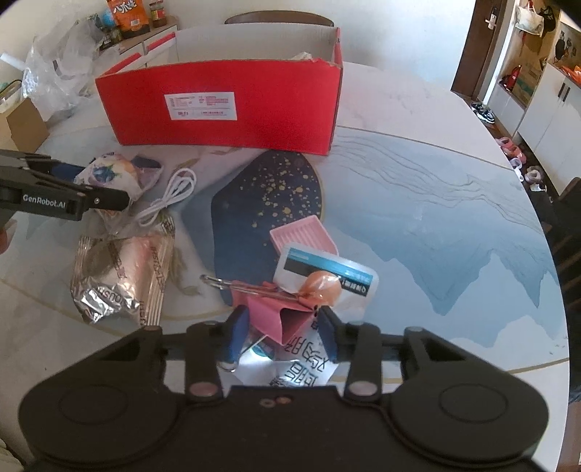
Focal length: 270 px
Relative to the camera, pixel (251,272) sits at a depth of 0.21 meters.
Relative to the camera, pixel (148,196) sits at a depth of 0.25 meters.
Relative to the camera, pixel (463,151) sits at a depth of 0.31 meters.
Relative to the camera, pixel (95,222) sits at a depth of 0.23 meters.
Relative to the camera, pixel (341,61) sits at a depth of 0.20 meters.
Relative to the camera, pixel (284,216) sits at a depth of 0.24 meters.
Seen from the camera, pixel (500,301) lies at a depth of 0.19 meters.
